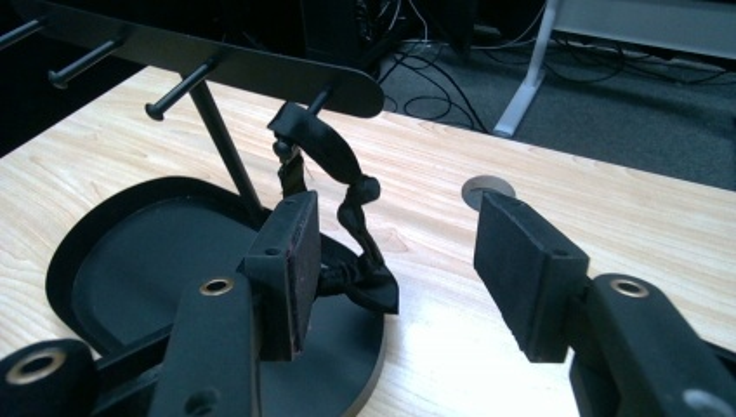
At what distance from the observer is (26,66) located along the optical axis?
737 mm

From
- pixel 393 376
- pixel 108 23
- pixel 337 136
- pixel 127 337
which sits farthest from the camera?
pixel 127 337

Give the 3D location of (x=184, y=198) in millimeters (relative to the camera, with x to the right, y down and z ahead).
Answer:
(-184, -9, 379)

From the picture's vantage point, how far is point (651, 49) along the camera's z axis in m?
1.613

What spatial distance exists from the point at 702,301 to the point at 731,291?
0.086 ft

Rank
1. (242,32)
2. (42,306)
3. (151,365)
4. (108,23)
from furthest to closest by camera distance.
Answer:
(242,32)
(42,306)
(108,23)
(151,365)

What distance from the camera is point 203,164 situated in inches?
16.51

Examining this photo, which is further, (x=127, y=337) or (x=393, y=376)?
(x=127, y=337)

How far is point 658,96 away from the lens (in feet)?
4.899

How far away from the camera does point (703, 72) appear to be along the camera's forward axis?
61.94 inches

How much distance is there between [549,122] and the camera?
143.8 centimetres

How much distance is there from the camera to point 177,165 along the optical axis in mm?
421

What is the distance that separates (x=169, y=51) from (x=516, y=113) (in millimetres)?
1418

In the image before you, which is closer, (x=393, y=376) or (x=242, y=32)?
(x=393, y=376)

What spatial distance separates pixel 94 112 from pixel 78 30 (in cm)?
35.6

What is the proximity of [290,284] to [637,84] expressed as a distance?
1.939m

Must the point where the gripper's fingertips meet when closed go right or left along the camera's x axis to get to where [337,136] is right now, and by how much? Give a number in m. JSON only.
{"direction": "left", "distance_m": 0.021}

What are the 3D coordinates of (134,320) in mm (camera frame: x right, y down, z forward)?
(-185, 89, 297)

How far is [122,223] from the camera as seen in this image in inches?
14.38

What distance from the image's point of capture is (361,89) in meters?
0.159

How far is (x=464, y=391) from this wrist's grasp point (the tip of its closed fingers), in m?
0.183

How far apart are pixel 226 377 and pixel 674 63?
217.1 cm

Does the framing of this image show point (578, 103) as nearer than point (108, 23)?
No

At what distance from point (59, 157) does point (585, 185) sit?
22.92 inches

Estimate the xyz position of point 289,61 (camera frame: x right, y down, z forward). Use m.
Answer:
(-0.034, -0.064, 0.164)

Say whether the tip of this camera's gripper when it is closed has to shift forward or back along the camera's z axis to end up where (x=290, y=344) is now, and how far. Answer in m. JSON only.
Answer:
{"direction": "back", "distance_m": 0.036}

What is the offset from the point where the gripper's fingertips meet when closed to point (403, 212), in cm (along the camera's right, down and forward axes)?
(2.4, -0.2, 23.6)
